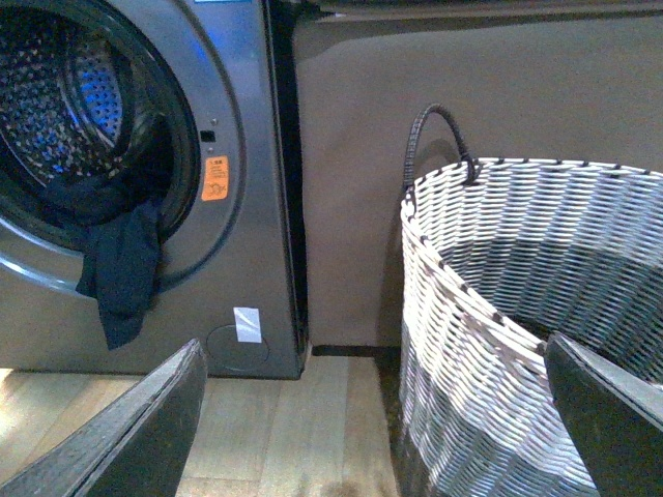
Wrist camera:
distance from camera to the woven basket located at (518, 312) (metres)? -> 0.673 m, roughly.
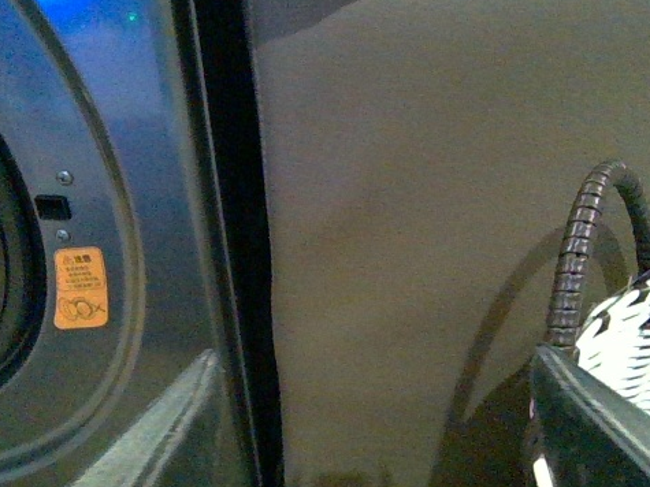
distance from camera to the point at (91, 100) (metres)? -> 0.262 m, roughly.
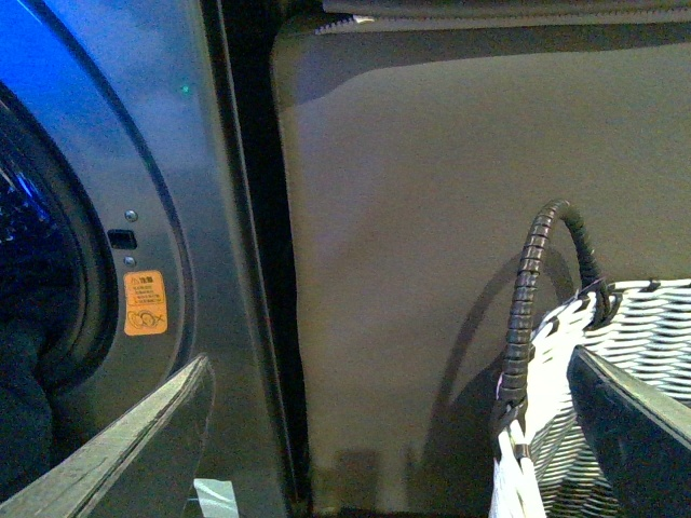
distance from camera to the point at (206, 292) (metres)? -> 0.317 m, roughly.
